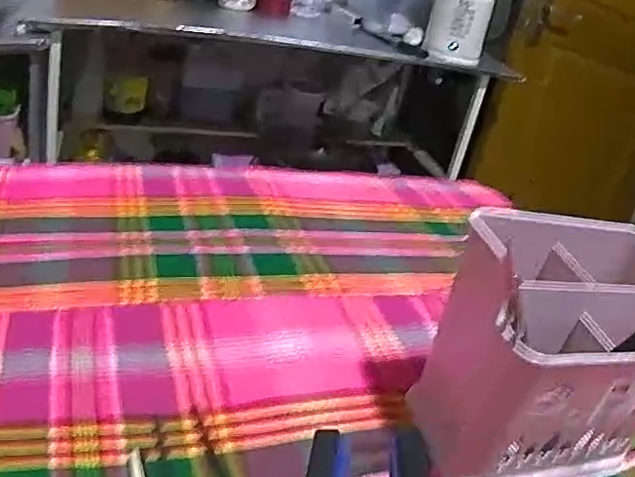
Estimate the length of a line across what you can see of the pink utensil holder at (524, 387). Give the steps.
Real span ≈ 16.1 cm
Edge pixels: (542, 469), (573, 218)
Span in the image = sqrt((573 - 542)^2 + (469 - 218)^2) = 253 px
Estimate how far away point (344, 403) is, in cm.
38.3
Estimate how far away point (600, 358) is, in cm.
30.0
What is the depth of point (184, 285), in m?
0.439
